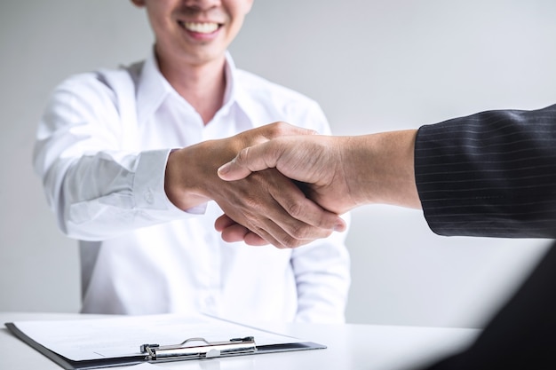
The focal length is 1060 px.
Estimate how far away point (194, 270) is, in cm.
134.7
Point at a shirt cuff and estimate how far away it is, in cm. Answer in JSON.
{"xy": [155, 185], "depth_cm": 114.1}
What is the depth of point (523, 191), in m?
0.907
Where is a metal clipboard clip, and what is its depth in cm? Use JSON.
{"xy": [198, 350], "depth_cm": 88.6}
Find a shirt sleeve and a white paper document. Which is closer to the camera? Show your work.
Shirt sleeve: pixel (97, 164), depth ≈ 119.9 cm
White paper document: pixel (136, 335), depth ≈ 96.9 cm
Comparison: 96.9 < 119.9
Answer: white paper document
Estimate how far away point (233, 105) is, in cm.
143.9
